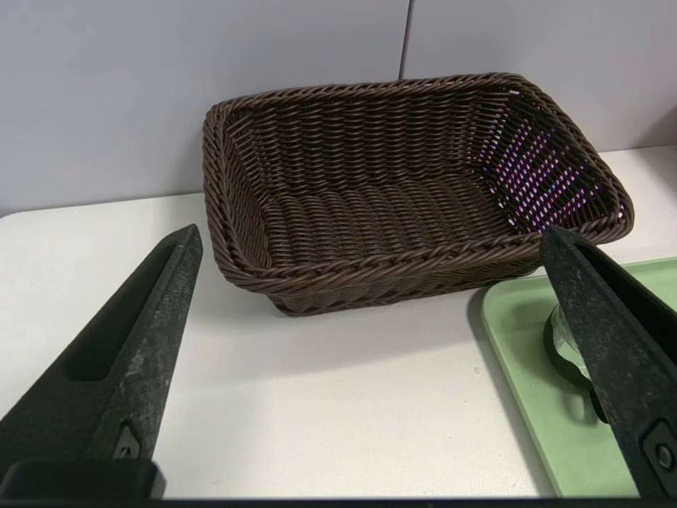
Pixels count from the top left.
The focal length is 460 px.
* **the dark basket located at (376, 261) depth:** 28.6 cm
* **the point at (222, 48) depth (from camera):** 35.4 cm
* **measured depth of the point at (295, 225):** 42.1 cm
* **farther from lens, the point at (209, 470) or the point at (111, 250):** the point at (111, 250)
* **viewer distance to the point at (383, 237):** 41.6 cm
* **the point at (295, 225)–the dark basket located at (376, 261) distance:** 15.3 cm
